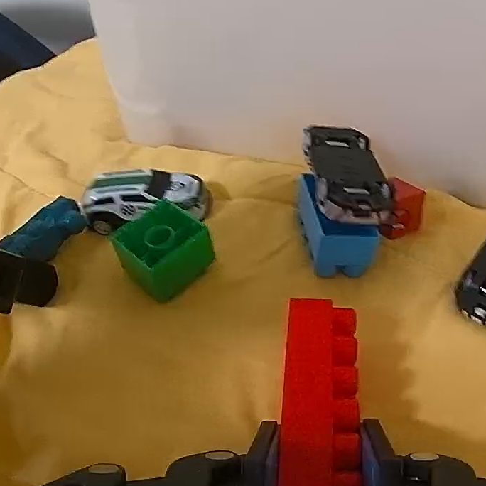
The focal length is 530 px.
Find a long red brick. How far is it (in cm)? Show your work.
Pixel: (317, 400)
Edges: (281, 416), (359, 416)
Size in the image = 359 - 281 = 78 px
Actual size ≈ 2.1 cm
Depth = focal length × actual size / size in the image = 530 × 2.1 / 78 = 14.3 cm
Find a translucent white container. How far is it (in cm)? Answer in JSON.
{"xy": [325, 44], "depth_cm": 21.7}
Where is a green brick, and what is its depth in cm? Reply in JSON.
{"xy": [163, 251], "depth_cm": 21.0}
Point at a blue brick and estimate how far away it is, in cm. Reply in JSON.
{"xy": [337, 232], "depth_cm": 20.8}
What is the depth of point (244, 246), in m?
0.235
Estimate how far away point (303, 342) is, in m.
0.152
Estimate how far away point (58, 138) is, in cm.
31.1
